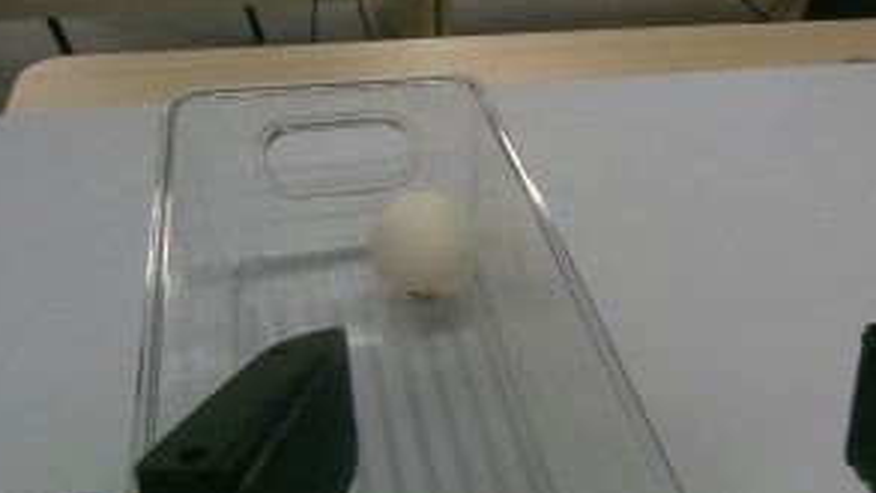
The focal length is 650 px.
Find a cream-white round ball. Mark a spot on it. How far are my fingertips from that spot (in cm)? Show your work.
Where the fingertips would meet: pixel (597, 360), depth ≈ 11.2 cm
Cream-white round ball: pixel (426, 240), depth ≈ 22.6 cm
Forward = object depth − fingertip depth = 22.6 − 11.2 = 11.4 cm
Right of the fingertips ≈ -4.9 cm
Down from the fingertips ≈ -3.5 cm
Total distance = √(forward² + right² + down²) = √(11.4² + (-4.9)² + (-3.5)²) = 12.9 cm
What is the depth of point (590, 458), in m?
0.212
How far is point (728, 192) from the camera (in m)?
0.315
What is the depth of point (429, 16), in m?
1.317
